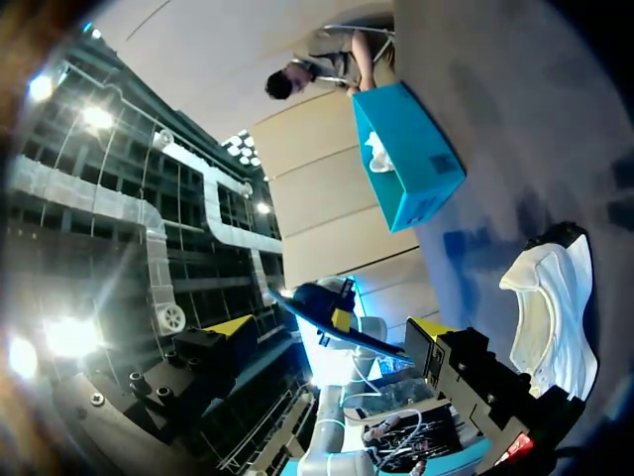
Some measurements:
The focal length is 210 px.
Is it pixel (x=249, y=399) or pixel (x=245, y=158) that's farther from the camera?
pixel (x=245, y=158)
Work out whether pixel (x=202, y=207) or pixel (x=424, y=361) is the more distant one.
pixel (x=202, y=207)
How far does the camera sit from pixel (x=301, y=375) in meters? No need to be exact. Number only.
5.8
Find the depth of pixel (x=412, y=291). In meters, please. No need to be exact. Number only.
1.9
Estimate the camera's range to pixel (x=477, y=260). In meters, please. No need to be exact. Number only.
0.4
